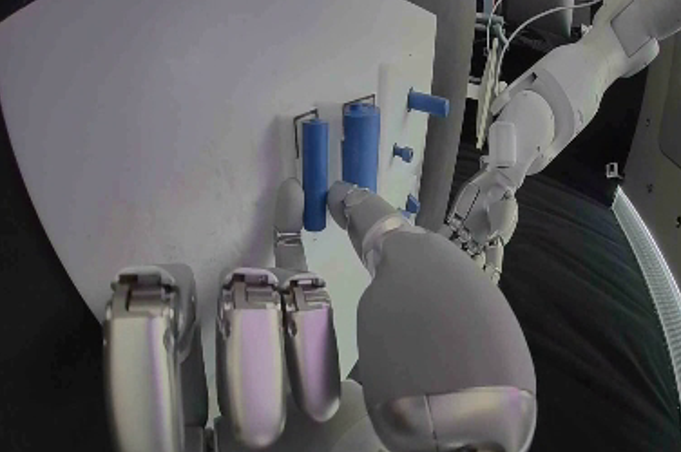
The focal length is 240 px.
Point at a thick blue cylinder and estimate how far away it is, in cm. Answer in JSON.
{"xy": [361, 143], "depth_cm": 14.7}
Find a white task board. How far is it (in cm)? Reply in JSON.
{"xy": [149, 109], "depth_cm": 7.1}
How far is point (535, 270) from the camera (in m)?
1.132
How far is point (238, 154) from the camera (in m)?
0.110
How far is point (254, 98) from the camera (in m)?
0.108
